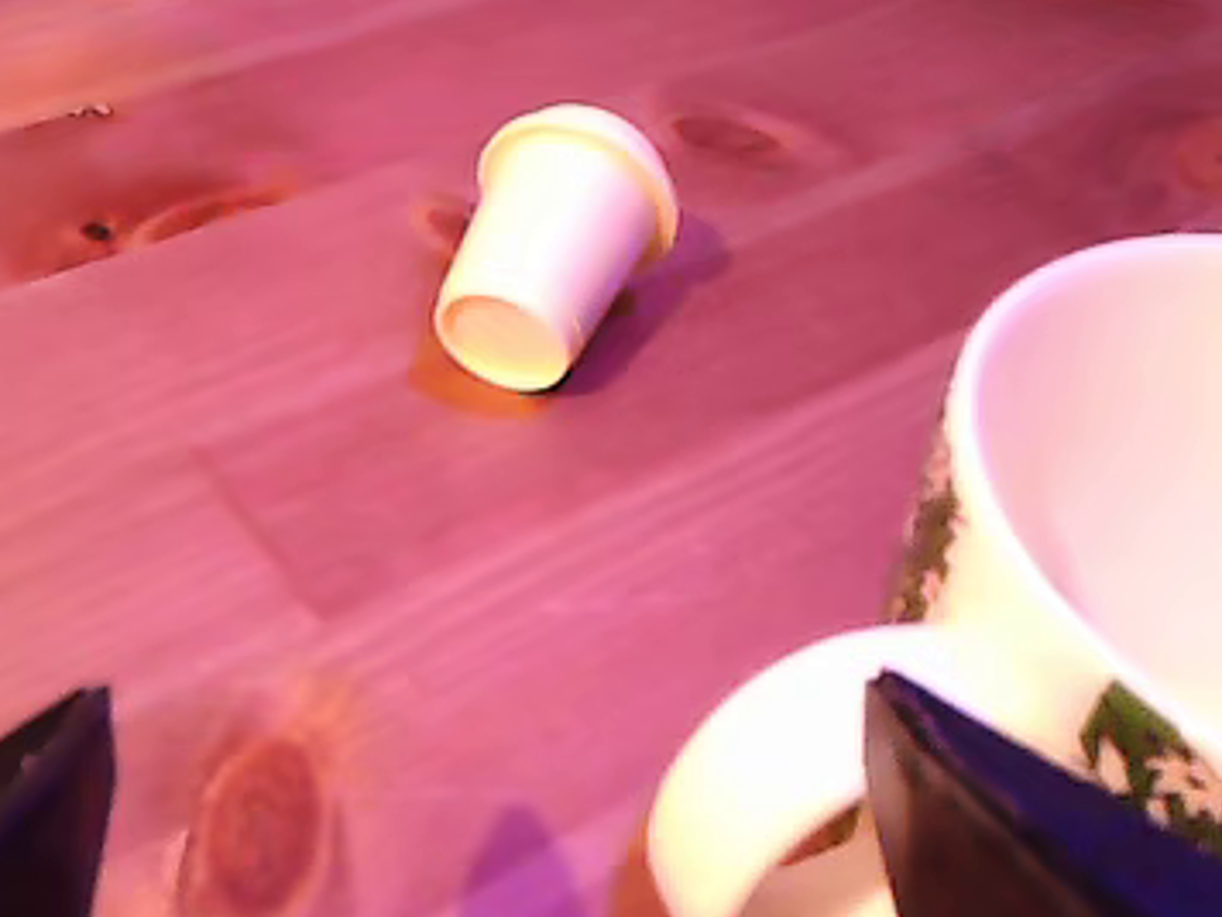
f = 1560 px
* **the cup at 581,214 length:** 50 mm
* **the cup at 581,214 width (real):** 30 mm
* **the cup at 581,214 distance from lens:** 263 mm
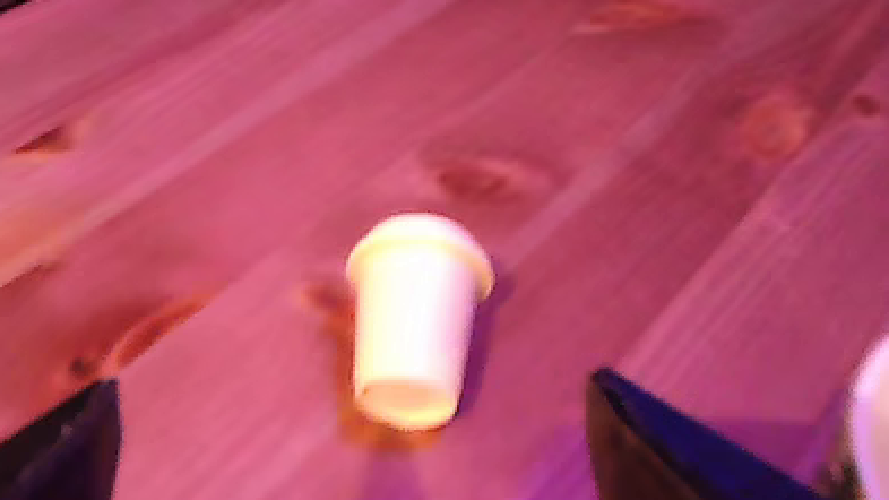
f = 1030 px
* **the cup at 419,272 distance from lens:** 251 mm
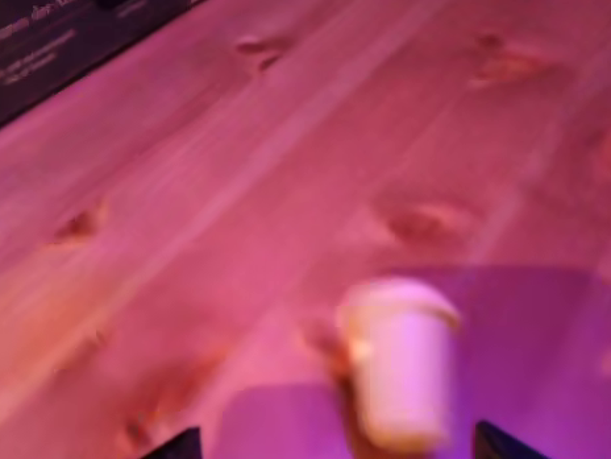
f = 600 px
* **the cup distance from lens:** 178 mm
